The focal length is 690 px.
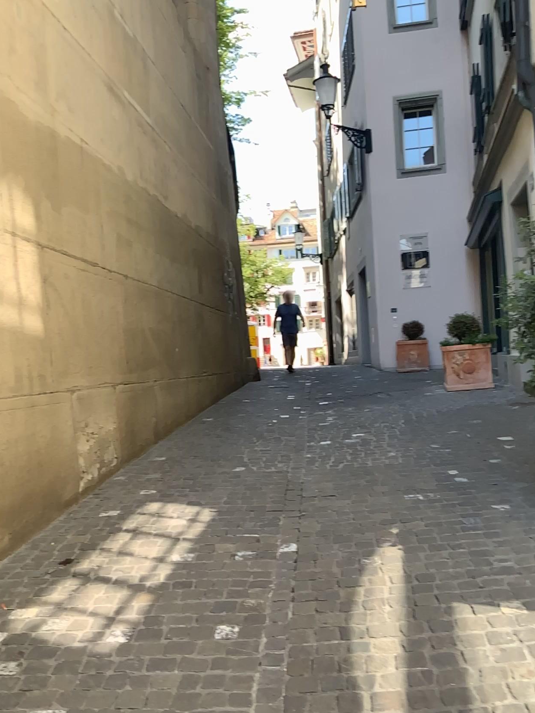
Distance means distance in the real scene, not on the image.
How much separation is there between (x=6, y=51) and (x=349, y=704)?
3789 mm

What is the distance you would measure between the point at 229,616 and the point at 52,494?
71.2 inches

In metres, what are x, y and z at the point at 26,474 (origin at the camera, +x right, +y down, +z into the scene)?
(-1.32, 0.65, 3.82)

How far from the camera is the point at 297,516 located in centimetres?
391

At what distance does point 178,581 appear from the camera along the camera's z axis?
310 centimetres

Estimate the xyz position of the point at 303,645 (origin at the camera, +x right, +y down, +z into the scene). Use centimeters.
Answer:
(13, 105, 248)

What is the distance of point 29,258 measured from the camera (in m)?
4.05

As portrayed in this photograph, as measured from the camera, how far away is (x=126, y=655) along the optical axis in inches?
97.8

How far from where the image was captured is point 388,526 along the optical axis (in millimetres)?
3616

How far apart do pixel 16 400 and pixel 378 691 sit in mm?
2487

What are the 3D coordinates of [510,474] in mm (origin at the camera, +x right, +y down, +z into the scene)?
(1548, 753, 4358)

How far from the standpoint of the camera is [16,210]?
13.0ft

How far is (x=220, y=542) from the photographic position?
3.56 metres

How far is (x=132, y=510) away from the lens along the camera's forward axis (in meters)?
4.15

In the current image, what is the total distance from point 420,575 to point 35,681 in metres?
1.58

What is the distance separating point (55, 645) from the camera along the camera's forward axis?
2.57 m
